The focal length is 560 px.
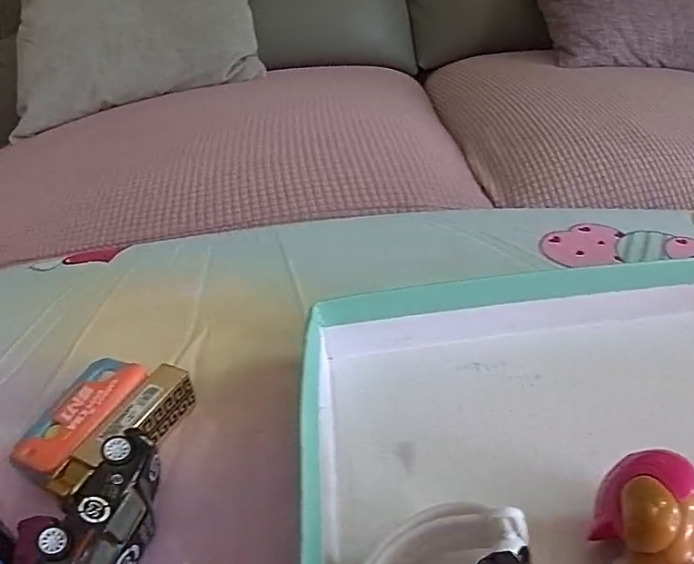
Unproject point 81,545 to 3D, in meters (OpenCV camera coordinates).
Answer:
(-0.087, 0.087, 0.156)

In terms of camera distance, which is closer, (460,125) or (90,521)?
(90,521)

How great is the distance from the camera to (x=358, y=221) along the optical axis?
0.367 meters

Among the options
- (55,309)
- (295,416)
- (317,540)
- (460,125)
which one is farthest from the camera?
(460,125)

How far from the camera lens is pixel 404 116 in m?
0.591

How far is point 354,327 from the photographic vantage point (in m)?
0.245

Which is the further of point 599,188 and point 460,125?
point 460,125

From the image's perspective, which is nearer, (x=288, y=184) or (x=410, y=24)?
(x=288, y=184)

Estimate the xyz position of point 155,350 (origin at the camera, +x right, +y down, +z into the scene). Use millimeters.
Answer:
(-98, 34, 275)

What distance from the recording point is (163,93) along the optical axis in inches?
29.42

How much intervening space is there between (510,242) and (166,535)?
24.7cm

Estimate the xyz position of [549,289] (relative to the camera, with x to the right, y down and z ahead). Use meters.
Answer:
(0.092, 0.000, 0.244)

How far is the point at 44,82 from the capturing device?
729 mm

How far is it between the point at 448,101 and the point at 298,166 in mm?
350

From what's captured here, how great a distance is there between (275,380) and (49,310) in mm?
173

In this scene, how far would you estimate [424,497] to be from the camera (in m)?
0.188

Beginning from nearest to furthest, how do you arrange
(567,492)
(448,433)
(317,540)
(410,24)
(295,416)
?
(317,540) → (567,492) → (448,433) → (295,416) → (410,24)

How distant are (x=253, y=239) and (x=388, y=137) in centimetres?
21.9

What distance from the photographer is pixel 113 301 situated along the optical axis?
316mm

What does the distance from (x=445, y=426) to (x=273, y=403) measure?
0.075 meters

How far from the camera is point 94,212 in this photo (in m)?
0.463

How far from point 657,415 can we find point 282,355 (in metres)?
0.173

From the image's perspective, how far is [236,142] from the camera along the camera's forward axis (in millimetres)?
534
